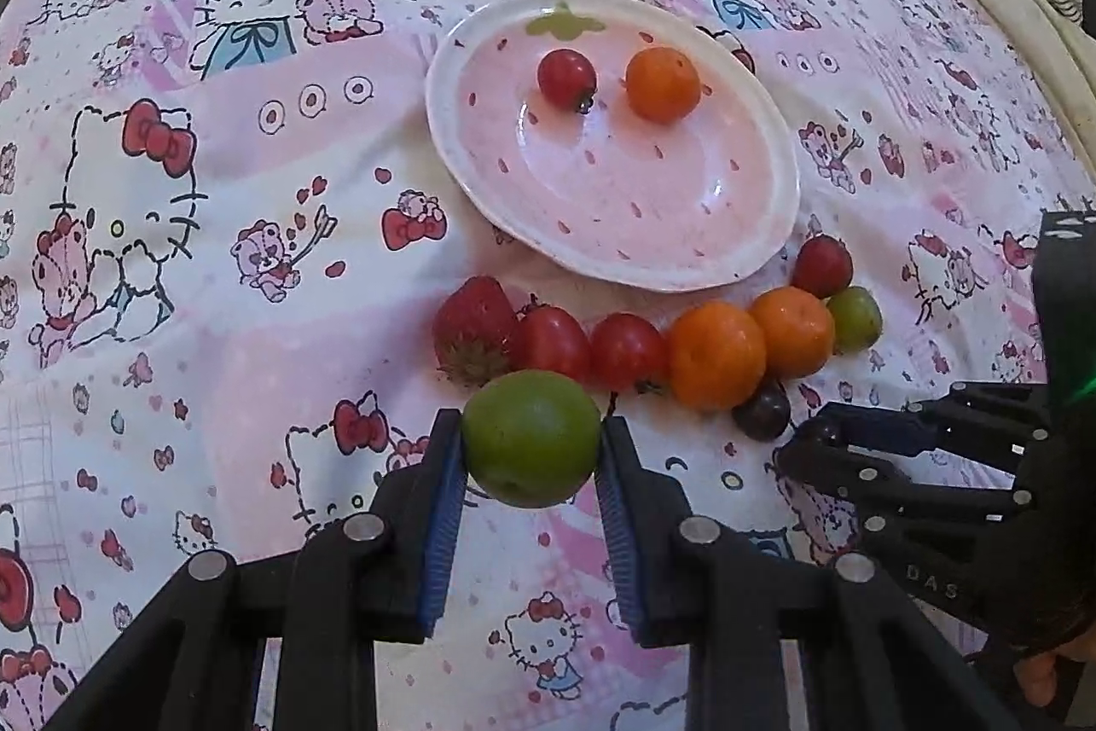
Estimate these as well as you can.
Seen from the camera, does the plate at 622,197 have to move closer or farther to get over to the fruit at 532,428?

Closer

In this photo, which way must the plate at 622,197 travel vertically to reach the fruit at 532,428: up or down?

Down

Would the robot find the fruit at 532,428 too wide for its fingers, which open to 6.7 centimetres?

No

